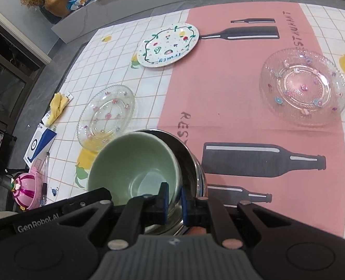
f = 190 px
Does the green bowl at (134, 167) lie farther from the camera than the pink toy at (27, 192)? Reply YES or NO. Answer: NO.
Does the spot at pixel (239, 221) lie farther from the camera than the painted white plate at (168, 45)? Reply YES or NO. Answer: NO.
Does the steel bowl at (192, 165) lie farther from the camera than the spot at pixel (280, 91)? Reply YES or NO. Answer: NO.
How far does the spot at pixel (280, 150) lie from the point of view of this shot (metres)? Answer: The depth is 0.228 m.
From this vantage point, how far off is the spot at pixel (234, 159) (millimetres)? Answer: Maybe 249 mm.
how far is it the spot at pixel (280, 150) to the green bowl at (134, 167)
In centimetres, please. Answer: Approximately 18.4 cm.
